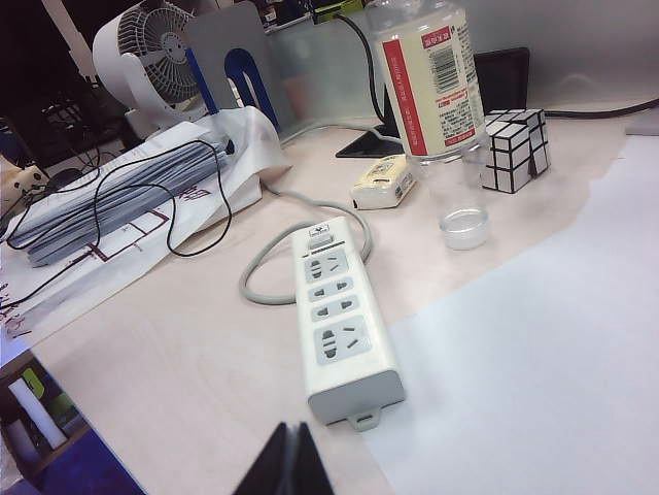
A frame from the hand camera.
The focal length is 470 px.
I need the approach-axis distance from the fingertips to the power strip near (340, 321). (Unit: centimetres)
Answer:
17.5 cm
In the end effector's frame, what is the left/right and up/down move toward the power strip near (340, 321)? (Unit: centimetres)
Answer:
right 0.8 cm, then down 12.1 cm
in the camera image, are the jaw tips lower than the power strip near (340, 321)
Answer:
yes
